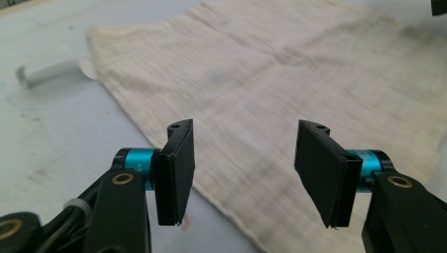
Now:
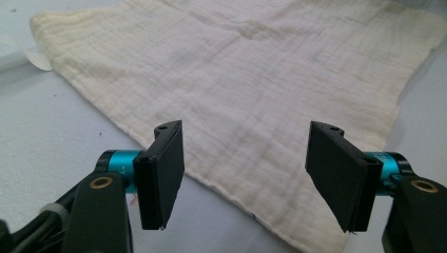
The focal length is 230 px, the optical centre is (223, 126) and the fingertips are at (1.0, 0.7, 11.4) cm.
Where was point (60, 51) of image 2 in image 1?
[105, 63]
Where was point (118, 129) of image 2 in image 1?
[149, 143]
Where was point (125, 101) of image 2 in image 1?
[158, 116]
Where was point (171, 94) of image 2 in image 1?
[201, 114]
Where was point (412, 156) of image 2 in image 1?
out of view
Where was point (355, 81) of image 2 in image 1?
[391, 121]
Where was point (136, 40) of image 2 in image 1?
[175, 58]
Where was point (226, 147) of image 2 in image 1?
[247, 176]
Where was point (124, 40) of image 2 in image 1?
[164, 57]
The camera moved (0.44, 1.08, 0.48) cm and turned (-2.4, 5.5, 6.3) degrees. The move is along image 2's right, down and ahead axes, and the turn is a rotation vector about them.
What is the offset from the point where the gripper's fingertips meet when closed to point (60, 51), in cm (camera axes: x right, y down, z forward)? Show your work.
Match in image 1: (105, 63)
Lens distortion: small
Corrected for the turn = (105, 63) rotated by (2.4, -5.5, -6.3) degrees = (67, 64)
Disparity in y = 64 - 51 = 13 px
Pixels from centre = 64 - 126 = -62 px
Depth = (focal length * move down - pixels from centre * move ahead) / disparity = (230 * 1.08 - (-62) * 0.48) / 13 = (248.4 - (-29.76)) / 13 = 278.16 / 13 = 21.4 cm
Right of the camera: about -15.4 cm
Down from the camera: about -7.1 cm
From the fingertips = (right, down, depth) - fingertips = (-15.4, -7.1, 21.4) - (1.0, 0.7, 11.4) = (-16.4, -7.8, 10.0) cm
Between the fingers? no
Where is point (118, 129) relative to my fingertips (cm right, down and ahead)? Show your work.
Match in image 1: (149, 143)
Lens distortion: small
Corrected for the turn = (149, 143) rotated by (2.4, -5.5, -6.3) degrees = (126, 143)
Disparity in y = 143 - 129 = 14 px
Pixels from centre = 143 - 126 = 17 px
Depth = (focal length * move down - pixels from centre * move ahead) / disparity = (230 * 1.08 - 17 * 0.48) / 14 = (248.4 - 8.16) / 14 = 240.24 / 14 = 17.2 cm
Right of the camera = (x - centre x) * depth / focal length = (118 - 223) * 17.2 / 230 = -7.9 cm
Down from the camera = (y - centre y) * depth / focal length = (129 - 126) * 17.2 / 230 = 0.2 cm
From the fingertips = (right, down, depth) - fingertips = (-7.9, 0.2, 17.2) - (1.0, 0.7, 11.4) = (-8.9, -0.5, 5.8) cm
Between the fingers? no
